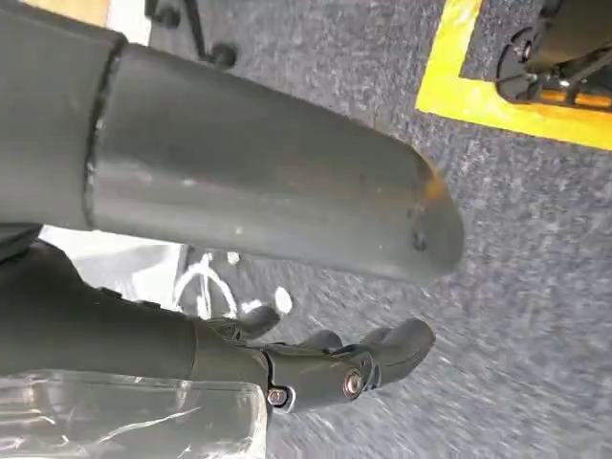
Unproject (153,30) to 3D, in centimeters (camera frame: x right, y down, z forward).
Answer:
(-46.4, -60.8, 127.6)

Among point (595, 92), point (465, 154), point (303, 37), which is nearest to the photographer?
point (595, 92)

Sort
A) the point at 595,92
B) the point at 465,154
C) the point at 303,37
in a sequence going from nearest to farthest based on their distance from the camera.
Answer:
the point at 595,92 < the point at 465,154 < the point at 303,37

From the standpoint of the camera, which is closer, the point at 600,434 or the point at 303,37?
the point at 600,434

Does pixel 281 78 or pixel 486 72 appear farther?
pixel 281 78

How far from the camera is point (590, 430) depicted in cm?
50.5

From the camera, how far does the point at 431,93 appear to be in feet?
2.18

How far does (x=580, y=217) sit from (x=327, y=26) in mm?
584

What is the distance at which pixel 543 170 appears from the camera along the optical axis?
545mm

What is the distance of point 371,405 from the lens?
750mm

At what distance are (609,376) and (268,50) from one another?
87.2cm

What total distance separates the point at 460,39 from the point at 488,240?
312 millimetres

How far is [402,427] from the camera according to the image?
70.5 cm

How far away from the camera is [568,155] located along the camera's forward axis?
0.52m

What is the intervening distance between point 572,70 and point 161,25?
3.715 ft

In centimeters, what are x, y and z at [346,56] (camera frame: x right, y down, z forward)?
(7.8, -33.0, 78.9)

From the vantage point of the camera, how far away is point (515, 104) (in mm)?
565

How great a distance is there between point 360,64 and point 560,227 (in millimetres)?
450

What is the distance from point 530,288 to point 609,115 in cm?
24.0

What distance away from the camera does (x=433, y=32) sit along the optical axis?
660mm

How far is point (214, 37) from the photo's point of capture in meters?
1.08

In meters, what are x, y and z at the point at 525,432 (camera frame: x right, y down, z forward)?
(0.307, 0.285, 0.560)

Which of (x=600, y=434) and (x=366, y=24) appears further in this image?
(x=366, y=24)
